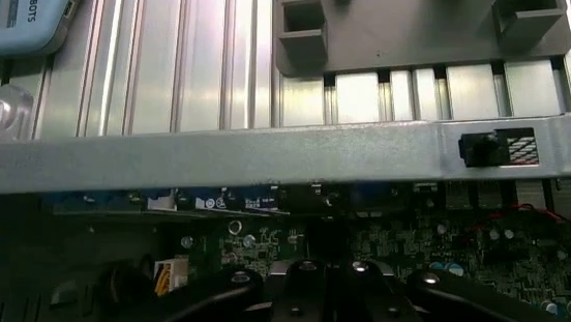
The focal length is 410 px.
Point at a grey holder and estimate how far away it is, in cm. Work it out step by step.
Location: (531, 4)
Opposite edges: (493, 18), (565, 3)
Size in the image = √((565 − 493)² + (18 − 3)²) = 74 px
Physical size ≈ 4.5 cm
Distance from the camera = focal length × physical size ÷ size in the image = 410 × 4.5 ÷ 74 = 24.9 cm
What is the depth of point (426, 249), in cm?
24.2
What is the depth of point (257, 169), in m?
0.12
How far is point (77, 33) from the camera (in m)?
0.34
